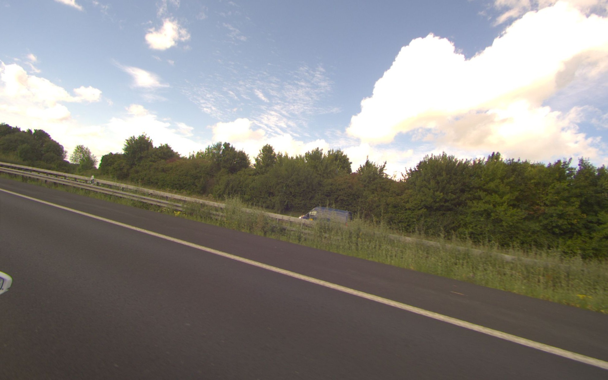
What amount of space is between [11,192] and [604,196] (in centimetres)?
4944

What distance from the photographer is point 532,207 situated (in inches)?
1439

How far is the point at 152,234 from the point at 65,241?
7.50ft

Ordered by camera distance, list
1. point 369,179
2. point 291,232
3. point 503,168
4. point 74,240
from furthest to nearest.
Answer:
point 369,179 > point 503,168 > point 291,232 > point 74,240

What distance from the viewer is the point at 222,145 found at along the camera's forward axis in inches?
2176

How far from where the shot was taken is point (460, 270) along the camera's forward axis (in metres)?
8.79

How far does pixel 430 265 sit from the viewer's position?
855 centimetres

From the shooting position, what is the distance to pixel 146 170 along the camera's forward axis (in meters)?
58.9

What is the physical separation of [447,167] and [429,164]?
252cm

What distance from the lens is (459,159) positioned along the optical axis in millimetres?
41742

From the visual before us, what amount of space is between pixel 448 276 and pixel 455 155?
35.8 m

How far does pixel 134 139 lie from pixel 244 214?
6077 centimetres

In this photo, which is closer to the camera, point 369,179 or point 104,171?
point 369,179

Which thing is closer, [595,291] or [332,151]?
[595,291]

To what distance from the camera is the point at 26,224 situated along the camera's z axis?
298 inches

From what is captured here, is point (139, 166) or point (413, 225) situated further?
point (139, 166)

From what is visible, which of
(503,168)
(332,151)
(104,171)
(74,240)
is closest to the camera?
(74,240)

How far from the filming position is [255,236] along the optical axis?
10744mm

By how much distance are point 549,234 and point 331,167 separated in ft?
97.3

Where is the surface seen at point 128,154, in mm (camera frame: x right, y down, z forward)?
(-34339, -8247, 60494)

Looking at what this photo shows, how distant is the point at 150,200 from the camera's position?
17159 mm

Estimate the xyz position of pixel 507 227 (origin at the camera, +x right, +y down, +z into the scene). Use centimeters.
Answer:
(2300, 313, 3559)

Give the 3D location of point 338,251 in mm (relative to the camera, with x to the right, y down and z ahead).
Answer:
(1118, 1715, 10508)
